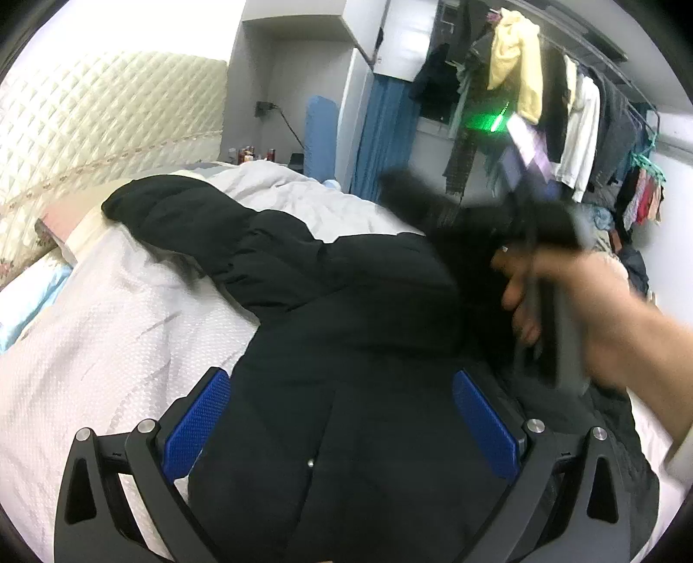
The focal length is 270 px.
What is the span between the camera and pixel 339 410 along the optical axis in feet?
0.687

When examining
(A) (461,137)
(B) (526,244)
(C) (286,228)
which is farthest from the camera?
(A) (461,137)

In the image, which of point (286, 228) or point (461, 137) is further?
point (461, 137)

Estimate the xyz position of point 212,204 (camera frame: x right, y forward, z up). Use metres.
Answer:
(-0.192, 0.351, 0.130)

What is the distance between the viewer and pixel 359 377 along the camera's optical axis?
0.243 meters

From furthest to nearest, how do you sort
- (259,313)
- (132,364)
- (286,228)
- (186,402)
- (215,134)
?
(215,134) > (286,228) > (259,313) > (132,364) > (186,402)

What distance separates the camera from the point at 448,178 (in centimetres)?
127.4

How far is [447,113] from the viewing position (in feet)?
4.808

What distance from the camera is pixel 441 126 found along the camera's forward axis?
5.525 feet

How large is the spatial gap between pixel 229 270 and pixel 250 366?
13.0 cm

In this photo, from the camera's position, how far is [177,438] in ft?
0.206

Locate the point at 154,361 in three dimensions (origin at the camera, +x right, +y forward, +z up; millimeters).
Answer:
(-180, 205, -67)

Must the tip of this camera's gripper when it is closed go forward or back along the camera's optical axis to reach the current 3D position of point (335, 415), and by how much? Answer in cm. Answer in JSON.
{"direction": "forward", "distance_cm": 7.4}

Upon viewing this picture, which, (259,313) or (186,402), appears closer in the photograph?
(186,402)

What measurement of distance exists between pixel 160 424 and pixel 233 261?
0.272 m

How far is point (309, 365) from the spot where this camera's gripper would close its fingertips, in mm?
129

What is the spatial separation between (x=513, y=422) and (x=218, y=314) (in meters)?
0.320

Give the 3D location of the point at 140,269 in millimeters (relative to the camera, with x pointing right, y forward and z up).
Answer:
(-278, 294, 32)

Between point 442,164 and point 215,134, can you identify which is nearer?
point 215,134

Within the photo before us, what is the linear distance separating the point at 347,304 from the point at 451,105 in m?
1.719

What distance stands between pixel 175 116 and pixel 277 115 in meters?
0.699

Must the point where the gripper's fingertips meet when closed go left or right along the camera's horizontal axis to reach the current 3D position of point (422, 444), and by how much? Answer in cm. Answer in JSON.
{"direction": "right", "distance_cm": 6.4}

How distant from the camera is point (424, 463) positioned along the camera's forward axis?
0.539ft

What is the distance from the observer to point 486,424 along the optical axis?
7.5 centimetres

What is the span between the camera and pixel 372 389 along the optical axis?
9.13 inches

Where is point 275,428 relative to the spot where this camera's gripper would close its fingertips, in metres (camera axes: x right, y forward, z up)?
(-0.050, 0.050, -0.069)

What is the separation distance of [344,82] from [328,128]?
1.101ft
